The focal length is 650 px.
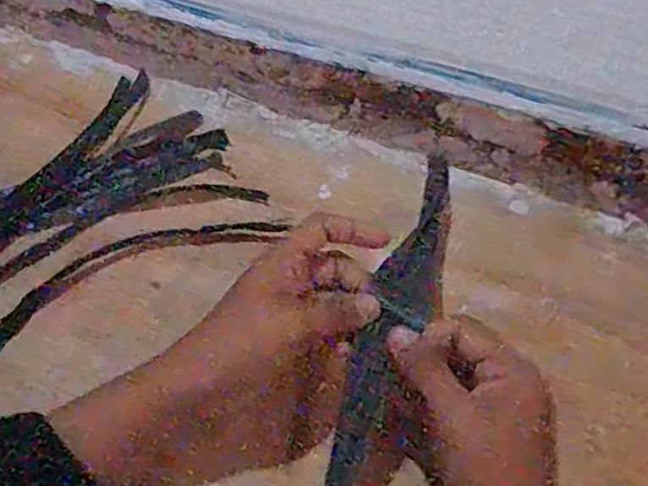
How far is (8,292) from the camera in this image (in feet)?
1.343

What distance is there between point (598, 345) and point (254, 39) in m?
0.301

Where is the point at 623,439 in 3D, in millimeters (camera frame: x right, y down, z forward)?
(161, 108, 411)

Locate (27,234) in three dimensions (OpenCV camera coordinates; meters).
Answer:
(-0.209, -0.006, 0.427)

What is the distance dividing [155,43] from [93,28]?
59 mm

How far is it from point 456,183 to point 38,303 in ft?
0.985

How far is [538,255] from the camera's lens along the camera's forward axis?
46.7 cm

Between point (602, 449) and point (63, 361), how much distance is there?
31.8 centimetres

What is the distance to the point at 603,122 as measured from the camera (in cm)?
44.5

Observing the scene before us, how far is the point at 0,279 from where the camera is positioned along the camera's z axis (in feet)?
1.356

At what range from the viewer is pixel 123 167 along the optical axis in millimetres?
463

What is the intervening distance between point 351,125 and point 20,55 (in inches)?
11.39

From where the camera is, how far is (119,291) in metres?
0.423

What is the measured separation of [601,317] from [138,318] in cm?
29.2

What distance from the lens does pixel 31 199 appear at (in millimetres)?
436

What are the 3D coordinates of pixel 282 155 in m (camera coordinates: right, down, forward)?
(-0.035, -0.067, 0.488)

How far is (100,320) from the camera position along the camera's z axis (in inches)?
16.25

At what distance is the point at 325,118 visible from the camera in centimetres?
50.4
